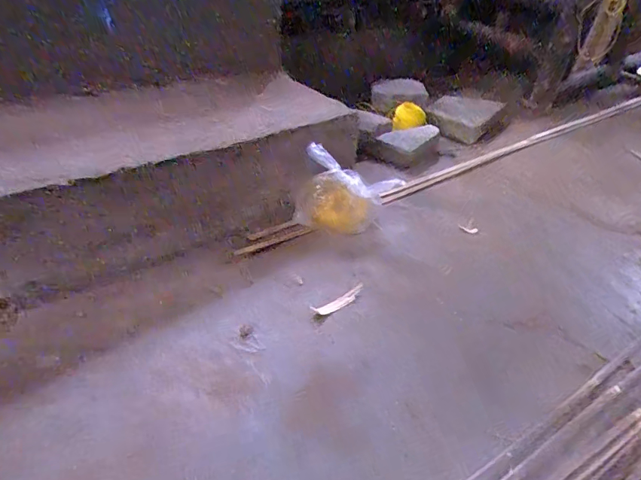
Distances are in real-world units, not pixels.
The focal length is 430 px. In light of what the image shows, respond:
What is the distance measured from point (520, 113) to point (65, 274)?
1301 mm

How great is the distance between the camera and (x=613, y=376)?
623 mm

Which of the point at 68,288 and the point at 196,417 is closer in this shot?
the point at 196,417

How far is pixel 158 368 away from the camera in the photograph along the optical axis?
64.3 centimetres

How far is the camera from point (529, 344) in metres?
0.675

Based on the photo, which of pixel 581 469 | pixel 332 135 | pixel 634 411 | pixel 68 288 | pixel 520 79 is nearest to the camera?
pixel 581 469

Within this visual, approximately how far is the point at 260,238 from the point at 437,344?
405 mm

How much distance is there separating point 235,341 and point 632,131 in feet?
5.033

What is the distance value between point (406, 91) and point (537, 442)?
43.99 inches

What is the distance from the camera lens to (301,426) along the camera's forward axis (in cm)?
58.4

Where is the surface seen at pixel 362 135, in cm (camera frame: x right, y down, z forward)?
(10.4, -25.2, 102.3)

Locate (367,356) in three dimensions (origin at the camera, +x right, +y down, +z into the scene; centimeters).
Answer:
(7.6, 18.4, 66.8)

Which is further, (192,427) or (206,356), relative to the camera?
(206,356)

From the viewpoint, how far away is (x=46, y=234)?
683 millimetres

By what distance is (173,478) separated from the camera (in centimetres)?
53.7

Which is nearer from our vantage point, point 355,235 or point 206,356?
point 206,356

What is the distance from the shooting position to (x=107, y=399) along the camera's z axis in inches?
23.68

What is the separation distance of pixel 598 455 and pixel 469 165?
0.808 meters

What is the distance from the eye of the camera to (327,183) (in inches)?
33.21

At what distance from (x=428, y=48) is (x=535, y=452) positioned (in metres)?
1.084

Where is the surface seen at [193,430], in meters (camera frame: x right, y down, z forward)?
(-0.166, 0.254, 0.583)

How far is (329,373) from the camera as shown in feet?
2.125

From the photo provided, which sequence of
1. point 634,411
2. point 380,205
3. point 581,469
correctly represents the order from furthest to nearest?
1. point 380,205
2. point 634,411
3. point 581,469
